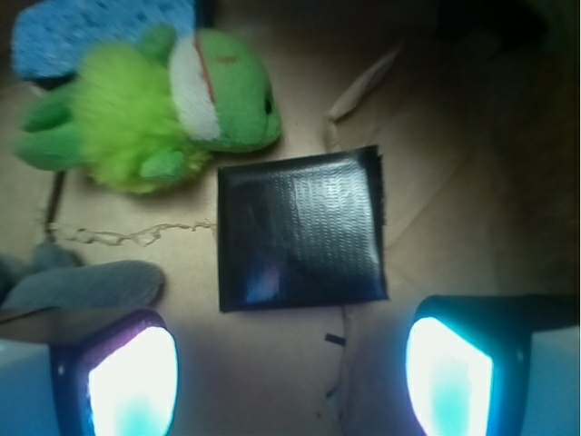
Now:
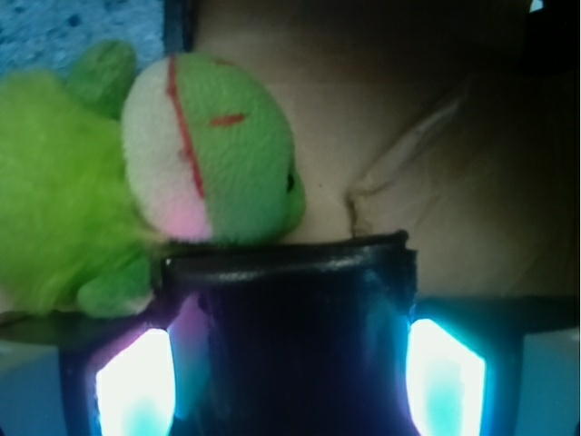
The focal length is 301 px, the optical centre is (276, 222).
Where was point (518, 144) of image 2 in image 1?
[441, 88]
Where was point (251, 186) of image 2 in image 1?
[240, 97]
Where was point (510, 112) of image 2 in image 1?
[433, 66]
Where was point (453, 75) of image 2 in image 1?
[388, 46]
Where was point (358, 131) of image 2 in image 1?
[321, 85]
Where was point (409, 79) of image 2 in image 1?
[356, 50]
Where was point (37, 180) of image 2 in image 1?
[120, 94]
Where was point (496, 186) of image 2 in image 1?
[425, 117]
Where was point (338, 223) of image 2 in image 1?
[310, 149]
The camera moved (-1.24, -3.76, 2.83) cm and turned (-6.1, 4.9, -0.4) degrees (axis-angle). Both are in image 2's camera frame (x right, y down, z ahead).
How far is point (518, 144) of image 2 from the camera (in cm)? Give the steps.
Match in image 1: (441, 88)
Lens distortion: too large to triangulate
Estimated depth ≈ 7.2 cm
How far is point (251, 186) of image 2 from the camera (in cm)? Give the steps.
Match in image 1: (240, 97)
Lens distortion: small
Corrected for the turn = (240, 97) rotated by (6.1, -4.9, 0.4) degrees = (212, 55)
Shift in y = 55 − 186 = -131 px
Pixels from centre = 55 − 222 = -167 px
Depth = (focal length × move down − pixels from centre × move ahead) / shift = (301 × (-3.76) − (-167) × 2.83) / (-131) = (-1131.76 − (-472.61)) / (-131) = -659.15 / (-131) = 5.0 cm
